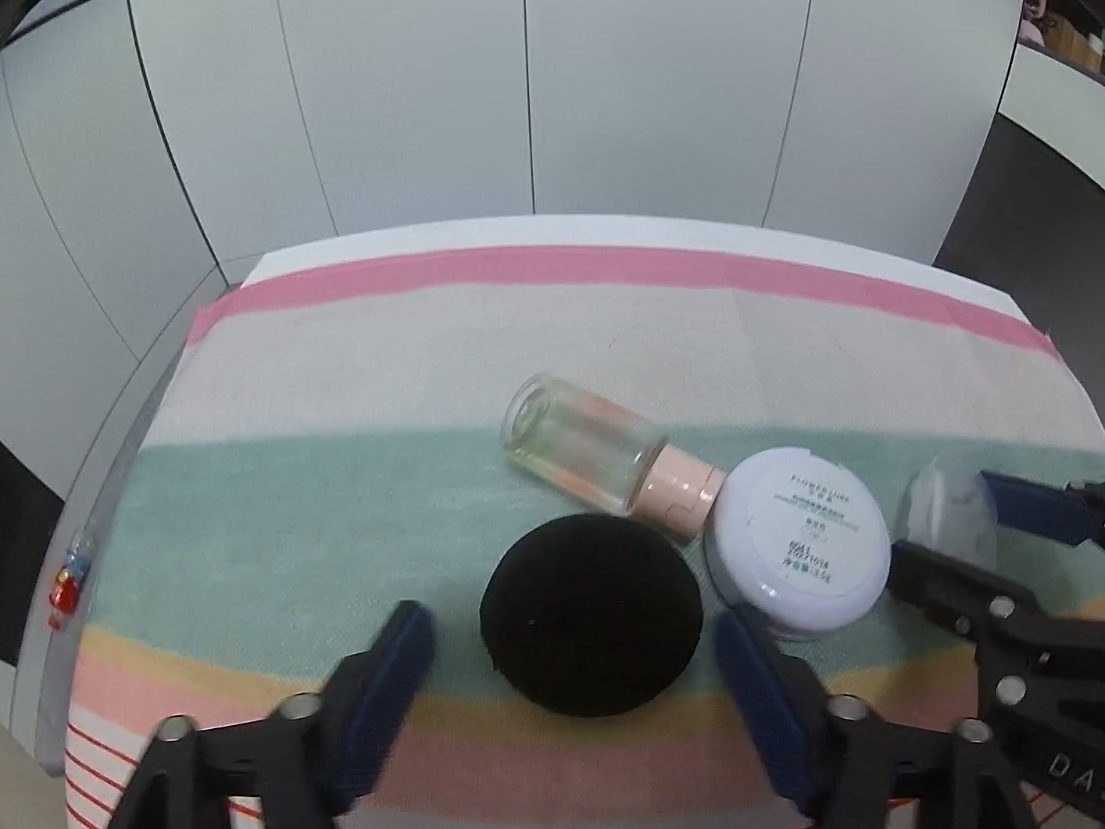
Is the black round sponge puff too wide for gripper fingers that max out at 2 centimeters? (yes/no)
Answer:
Yes.
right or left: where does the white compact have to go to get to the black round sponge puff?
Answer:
Left.
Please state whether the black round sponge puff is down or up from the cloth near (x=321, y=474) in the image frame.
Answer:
Down.
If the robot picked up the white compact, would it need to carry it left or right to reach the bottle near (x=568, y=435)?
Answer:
Left.
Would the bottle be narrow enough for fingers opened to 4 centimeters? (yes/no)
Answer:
Yes.
